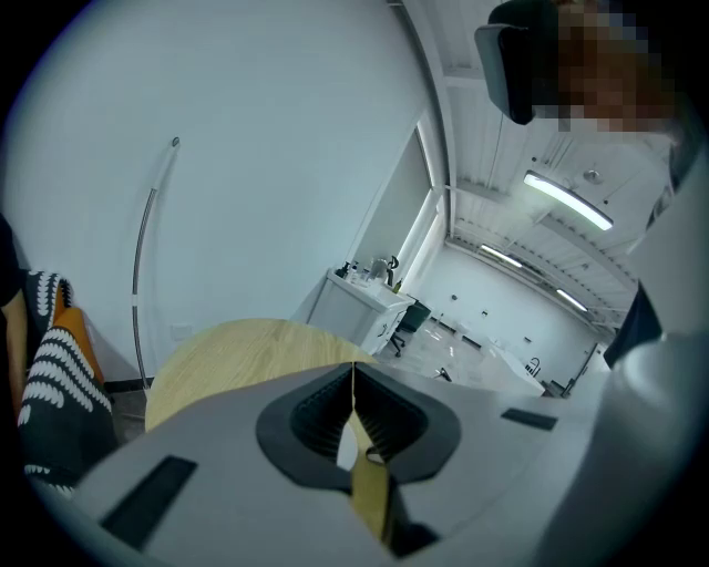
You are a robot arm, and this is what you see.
How far off is the white counter at (360, 305) from whoever took this picture (metres)? No need to be exact. Number only.
1.1
Between the surface at (286, 204) and the surface at (453, 330), which is further from where the shot was taken?
surface at (453, 330)
What's the z-distance of the surface at (491, 341) from the camera (metres)? No need to be exact. Number only.
3.9
Which is closest to the camera between the surface at (435, 350) and the table at (244, 349)?
table at (244, 349)
From where this photo was taken, how far away is the surface at (470, 267) (metres)? No need to be exact. Number only.
4.4
What's the camera's distance to the surface at (463, 204) (metres)? No need to be exact. Number only.
3.0
